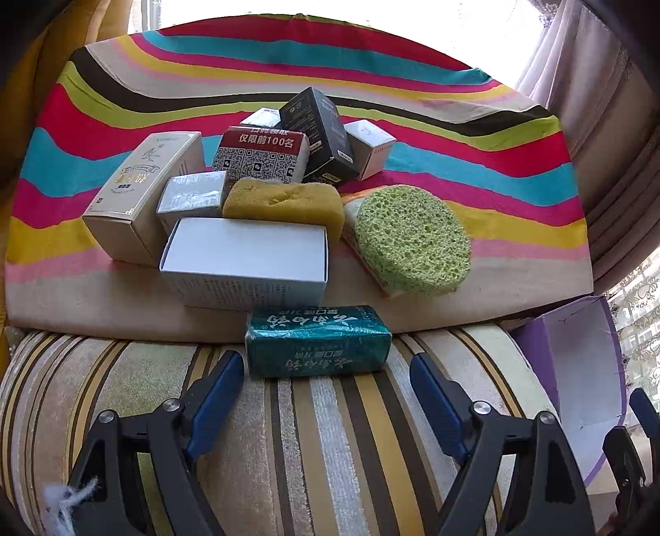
> Range to the round green sponge near column 408, row 239?
roughly 13.7 cm
> For this image, determine the depth of the white box near column 248, row 256.
roughly 11.4 cm
> Farther one, the spot at pixel column 458, row 444 or the black box near column 322, row 128?
the black box near column 322, row 128
> How far back from the teal wrapped box near column 318, row 342 is the spot at pixel column 298, row 149 along the optical axis?
roughly 2.4 cm
> Next: the spot at pixel column 409, row 175 or the yellow sponge near column 285, row 202, which is closer to the camera?
the yellow sponge near column 285, row 202
> Depth check: is the spot at pixel column 490, row 198 in front of the spot at pixel column 314, row 79 from the camera's point of view? Write 1 for yes and 0 for no.
1
> Could you figure out which of the spot at pixel column 526, row 280 and the spot at pixel column 254, row 185 is farther away?
the spot at pixel column 526, row 280
> How far apart, point to point, are the round green sponge near column 408, row 239 and the white box near column 248, row 256?
roughly 8.7 cm
